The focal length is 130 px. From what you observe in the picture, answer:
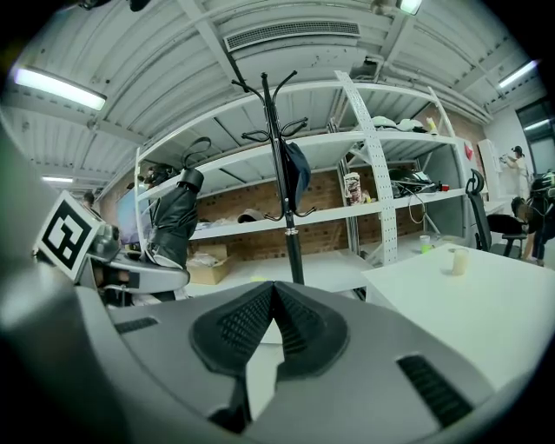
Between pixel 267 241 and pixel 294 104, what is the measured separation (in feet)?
4.170

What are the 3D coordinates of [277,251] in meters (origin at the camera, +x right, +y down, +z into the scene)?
(0.000, 0.317, 1.387)

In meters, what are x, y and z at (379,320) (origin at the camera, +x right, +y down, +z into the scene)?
(0.051, 0.050, 0.047)

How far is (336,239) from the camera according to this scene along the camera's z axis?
1278mm

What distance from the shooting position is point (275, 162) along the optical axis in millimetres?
502

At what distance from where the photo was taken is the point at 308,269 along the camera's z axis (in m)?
0.968

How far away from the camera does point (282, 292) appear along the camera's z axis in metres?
0.093

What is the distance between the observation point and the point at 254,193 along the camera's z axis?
54.54 inches

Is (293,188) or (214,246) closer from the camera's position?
(293,188)

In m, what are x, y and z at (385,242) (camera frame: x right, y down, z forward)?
(0.610, 0.121, 0.619)

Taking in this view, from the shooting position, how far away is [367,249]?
3.640 feet

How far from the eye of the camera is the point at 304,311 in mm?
70

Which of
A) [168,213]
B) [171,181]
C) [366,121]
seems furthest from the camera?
[171,181]

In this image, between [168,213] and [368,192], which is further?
[368,192]

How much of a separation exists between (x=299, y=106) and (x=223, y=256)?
1.374 meters

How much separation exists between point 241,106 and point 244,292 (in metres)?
1.092

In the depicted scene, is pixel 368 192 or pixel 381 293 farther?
pixel 368 192

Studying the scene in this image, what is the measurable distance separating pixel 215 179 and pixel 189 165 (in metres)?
0.797

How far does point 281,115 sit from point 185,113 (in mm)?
1562

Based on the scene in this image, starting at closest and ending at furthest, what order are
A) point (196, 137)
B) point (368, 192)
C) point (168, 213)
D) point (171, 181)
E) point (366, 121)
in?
point (168, 213) < point (366, 121) < point (171, 181) < point (196, 137) < point (368, 192)

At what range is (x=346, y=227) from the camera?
123.3cm

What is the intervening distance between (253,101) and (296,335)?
1.076m

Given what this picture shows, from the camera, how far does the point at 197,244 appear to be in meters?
1.540
